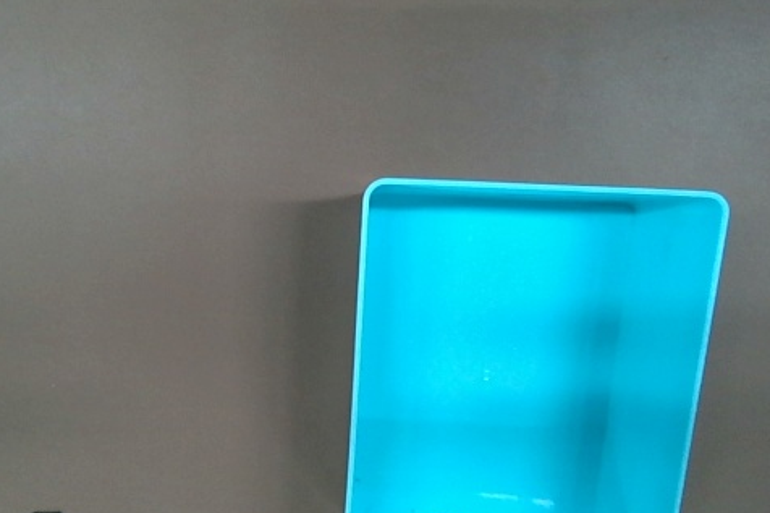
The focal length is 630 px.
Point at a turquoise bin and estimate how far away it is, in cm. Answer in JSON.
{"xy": [534, 317], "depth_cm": 52.3}
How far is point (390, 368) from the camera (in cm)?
53.5
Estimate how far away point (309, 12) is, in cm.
48.3
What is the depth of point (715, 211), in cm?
41.1
